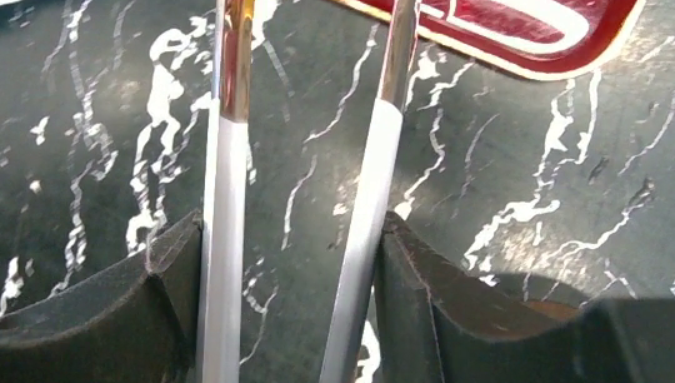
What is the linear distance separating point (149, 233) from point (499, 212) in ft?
0.62

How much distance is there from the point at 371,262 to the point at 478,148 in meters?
0.14

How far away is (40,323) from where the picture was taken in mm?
71

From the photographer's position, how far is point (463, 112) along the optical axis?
0.25 metres

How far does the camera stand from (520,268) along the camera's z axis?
10.44 inches

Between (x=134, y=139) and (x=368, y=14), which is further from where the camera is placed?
(x=134, y=139)

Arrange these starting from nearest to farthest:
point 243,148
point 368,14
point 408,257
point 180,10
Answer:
point 408,257, point 243,148, point 368,14, point 180,10

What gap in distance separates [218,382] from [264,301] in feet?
0.60

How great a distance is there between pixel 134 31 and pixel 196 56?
0.04 meters

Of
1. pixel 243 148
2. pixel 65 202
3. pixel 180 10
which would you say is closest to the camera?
pixel 243 148

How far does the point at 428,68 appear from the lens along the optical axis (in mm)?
253

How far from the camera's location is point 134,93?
0.952 ft

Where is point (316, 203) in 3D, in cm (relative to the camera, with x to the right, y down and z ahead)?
(-1.1, 0.6, 28.1)

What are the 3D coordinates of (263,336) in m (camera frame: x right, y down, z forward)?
(-0.042, 0.080, 0.306)

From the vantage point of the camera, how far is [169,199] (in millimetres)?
300

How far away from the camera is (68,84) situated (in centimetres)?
29.9

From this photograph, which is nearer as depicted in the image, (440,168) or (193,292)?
(193,292)

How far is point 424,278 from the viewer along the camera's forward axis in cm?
9.4

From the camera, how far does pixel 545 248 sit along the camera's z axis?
0.854 feet

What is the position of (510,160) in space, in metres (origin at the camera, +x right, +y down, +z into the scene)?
(0.080, -0.015, 0.255)

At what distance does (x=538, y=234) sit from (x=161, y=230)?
199 mm

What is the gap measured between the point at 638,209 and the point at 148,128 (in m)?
0.25

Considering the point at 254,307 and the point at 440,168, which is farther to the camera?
the point at 254,307
